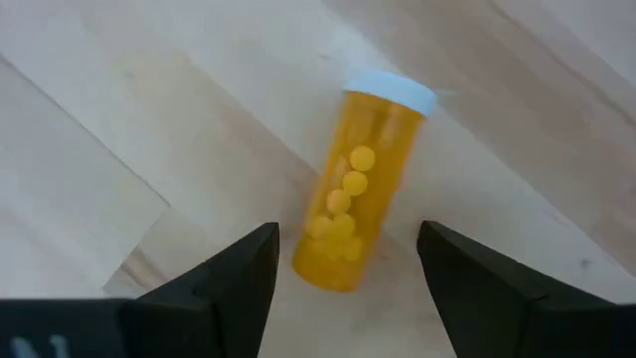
Euclidean distance, fingertips → the orange bottle (metres)? Roughly is fine.
Estimated at 0.02 m.
